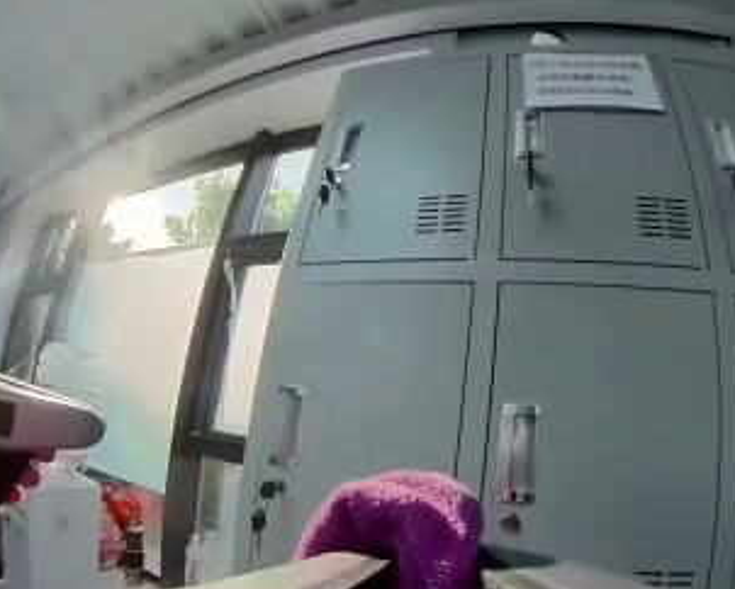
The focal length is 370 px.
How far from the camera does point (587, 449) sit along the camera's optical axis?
0.311 m

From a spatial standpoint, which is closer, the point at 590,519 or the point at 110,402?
the point at 590,519

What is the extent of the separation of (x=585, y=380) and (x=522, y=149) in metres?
0.337

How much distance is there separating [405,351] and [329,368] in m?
0.102

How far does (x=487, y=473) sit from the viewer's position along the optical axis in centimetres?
34.2

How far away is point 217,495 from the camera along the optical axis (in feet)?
4.542

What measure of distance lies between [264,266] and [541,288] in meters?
1.394

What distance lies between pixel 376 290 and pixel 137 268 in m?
2.142

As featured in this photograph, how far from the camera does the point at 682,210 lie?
366 millimetres

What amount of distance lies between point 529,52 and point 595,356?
0.551 m

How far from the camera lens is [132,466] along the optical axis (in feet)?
5.169

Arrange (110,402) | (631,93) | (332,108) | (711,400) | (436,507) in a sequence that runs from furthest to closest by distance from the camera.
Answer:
(110,402)
(332,108)
(631,93)
(711,400)
(436,507)

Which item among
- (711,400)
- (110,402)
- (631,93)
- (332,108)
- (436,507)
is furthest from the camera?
(110,402)

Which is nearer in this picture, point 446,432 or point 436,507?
point 436,507

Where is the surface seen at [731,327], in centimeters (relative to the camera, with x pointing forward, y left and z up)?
(29.2, -40.5, -2.1)

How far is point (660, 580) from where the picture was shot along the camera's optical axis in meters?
0.224

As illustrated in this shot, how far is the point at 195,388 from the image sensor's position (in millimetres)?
1459

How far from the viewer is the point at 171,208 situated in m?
2.202

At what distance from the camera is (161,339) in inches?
69.47

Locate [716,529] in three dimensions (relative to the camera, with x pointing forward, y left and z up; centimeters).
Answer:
(22.0, -35.0, -23.1)

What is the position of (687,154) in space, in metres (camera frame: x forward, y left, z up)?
(0.391, -0.432, 0.217)

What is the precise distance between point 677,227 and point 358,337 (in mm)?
431

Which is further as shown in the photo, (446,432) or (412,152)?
(412,152)
